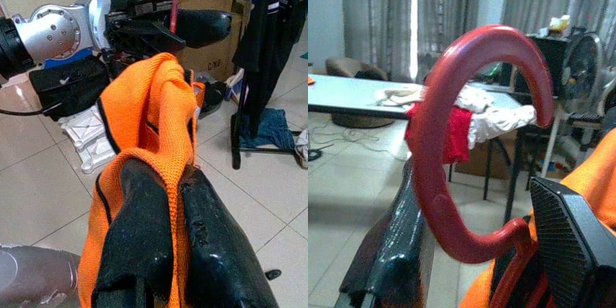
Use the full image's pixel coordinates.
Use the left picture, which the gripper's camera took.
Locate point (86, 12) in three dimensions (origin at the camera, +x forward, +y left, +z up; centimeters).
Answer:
(26.2, 6.9, 14.6)

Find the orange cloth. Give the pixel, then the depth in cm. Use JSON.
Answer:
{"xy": [147, 109], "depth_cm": 13.9}

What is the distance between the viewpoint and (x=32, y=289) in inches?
14.17

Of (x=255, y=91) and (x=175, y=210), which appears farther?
(x=255, y=91)

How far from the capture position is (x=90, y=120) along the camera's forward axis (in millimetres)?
1391

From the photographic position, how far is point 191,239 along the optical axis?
0.203 feet

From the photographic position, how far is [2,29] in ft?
0.888

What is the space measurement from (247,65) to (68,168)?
0.910 m

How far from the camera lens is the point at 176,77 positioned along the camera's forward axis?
12.9 centimetres

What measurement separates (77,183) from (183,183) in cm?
116.0

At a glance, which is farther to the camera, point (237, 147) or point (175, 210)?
point (237, 147)

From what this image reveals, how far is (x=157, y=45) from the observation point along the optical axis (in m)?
0.235

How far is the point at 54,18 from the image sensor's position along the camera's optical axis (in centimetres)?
26.7

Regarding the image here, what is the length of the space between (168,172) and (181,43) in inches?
7.15

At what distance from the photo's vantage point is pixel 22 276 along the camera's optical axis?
34.6cm

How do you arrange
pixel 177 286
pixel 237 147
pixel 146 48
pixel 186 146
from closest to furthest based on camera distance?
pixel 177 286, pixel 186 146, pixel 146 48, pixel 237 147

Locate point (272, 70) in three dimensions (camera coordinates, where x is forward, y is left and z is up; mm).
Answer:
(1016, -468, 329)

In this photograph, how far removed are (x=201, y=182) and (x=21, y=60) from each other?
29.3 centimetres
